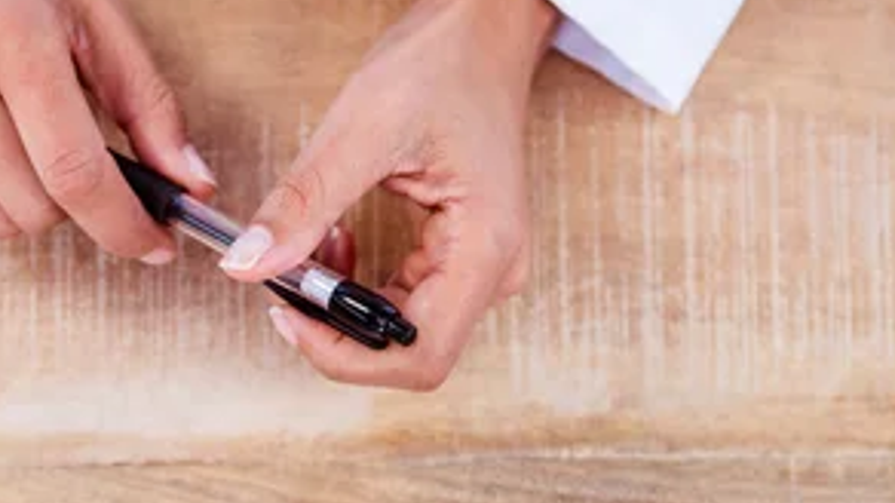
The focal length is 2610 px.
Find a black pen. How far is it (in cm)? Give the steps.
Position in the image: (289, 283)
Opposite edges: (111, 154), (409, 345)
Span in the image = sqrt((409 - 111)^2 + (345 - 154)^2) = 354 px
Physical span ≈ 11.4 cm
Distance = focal length * physical span / span in the image = 2610 * 11.4 / 354 = 84.1 cm
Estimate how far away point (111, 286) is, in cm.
91.4
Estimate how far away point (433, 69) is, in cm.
85.8
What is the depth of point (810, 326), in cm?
91.8
